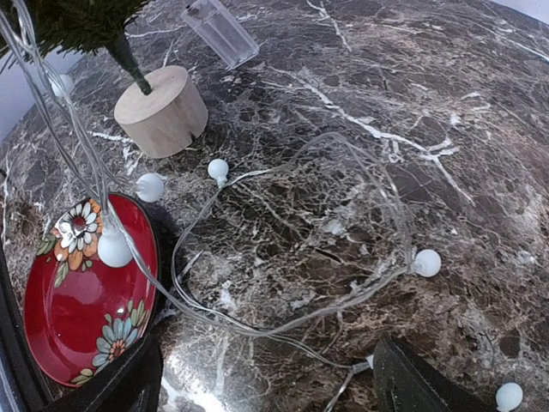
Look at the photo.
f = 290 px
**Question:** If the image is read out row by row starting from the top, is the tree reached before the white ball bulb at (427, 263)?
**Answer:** yes

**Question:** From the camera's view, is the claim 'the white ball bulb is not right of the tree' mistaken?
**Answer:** yes

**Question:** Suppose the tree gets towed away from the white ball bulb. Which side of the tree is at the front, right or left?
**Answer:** left

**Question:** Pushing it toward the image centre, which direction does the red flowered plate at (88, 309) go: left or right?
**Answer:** right

